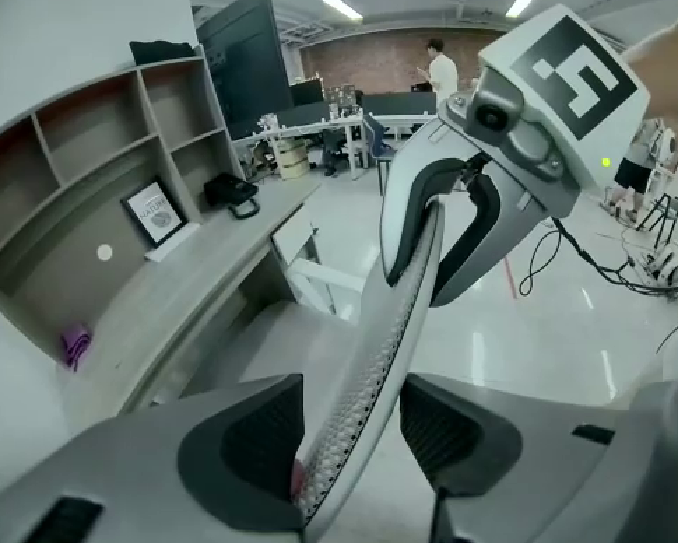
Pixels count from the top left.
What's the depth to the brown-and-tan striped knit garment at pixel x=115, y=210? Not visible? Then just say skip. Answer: skip
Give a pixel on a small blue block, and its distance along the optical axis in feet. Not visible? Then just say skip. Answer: skip
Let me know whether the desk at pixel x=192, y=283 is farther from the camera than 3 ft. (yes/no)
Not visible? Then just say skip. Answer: no
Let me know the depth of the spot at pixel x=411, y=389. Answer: 0.3 ft
